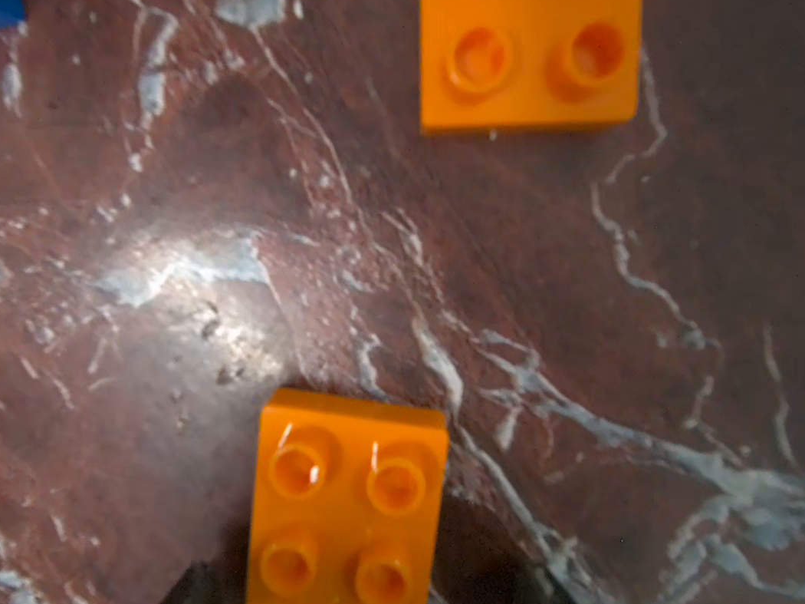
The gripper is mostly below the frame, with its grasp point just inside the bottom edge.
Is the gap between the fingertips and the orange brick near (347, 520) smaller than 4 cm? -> yes
